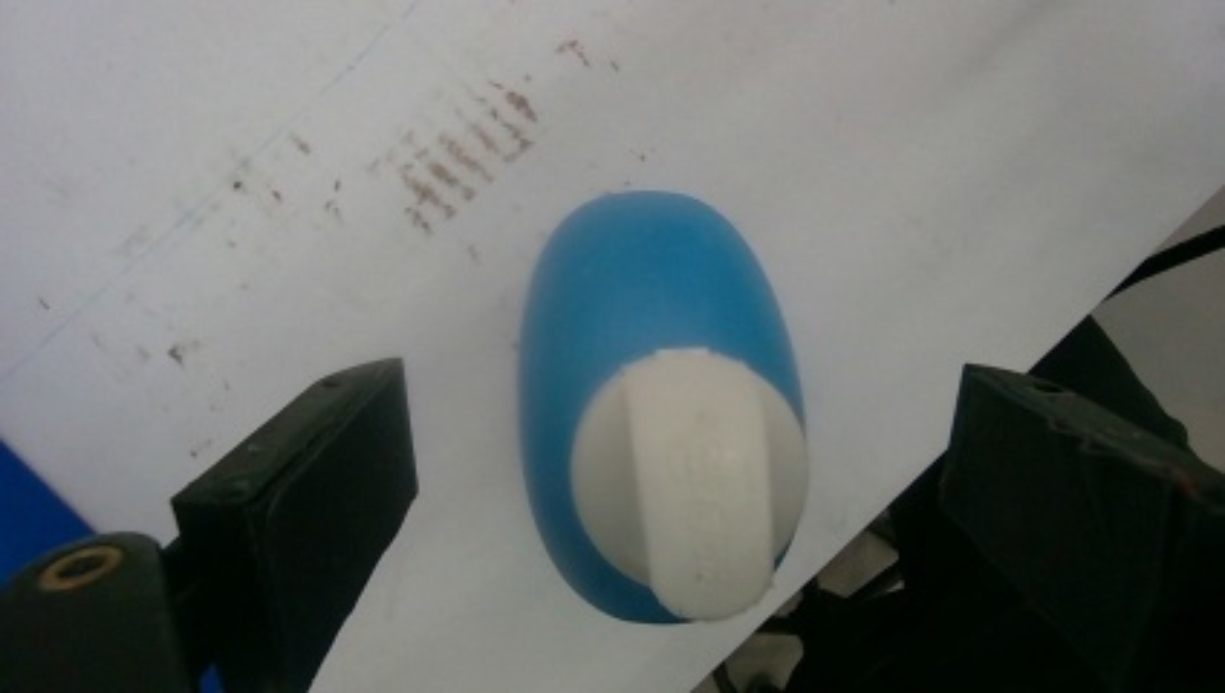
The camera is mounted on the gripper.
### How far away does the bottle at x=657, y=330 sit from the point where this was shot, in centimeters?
Roughly 9.5 centimeters from the viewpoint.

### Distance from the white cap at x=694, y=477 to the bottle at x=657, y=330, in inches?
~1.0 inches

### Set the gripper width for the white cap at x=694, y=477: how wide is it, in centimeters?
It's about 3.1 centimeters across.

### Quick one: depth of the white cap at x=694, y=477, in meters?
Roughly 0.076 meters.

